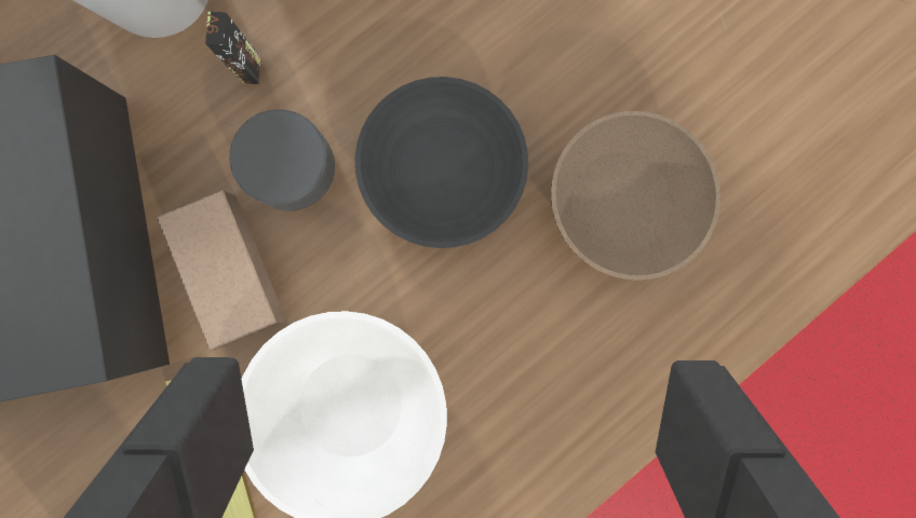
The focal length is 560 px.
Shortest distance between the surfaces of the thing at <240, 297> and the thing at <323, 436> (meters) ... 0.01
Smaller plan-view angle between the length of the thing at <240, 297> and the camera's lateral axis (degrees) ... 67
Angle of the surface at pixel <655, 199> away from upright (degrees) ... 90
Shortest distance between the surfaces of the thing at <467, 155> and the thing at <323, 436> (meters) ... 0.04
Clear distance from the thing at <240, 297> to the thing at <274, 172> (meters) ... 0.01
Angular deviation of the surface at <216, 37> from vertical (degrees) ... 87
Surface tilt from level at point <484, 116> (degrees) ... 48
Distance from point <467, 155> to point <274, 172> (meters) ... 0.10
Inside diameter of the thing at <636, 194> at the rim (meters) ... 0.08
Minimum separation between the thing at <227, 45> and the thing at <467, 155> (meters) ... 0.07
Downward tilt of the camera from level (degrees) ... 86
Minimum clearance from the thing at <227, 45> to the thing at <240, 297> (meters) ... 0.06
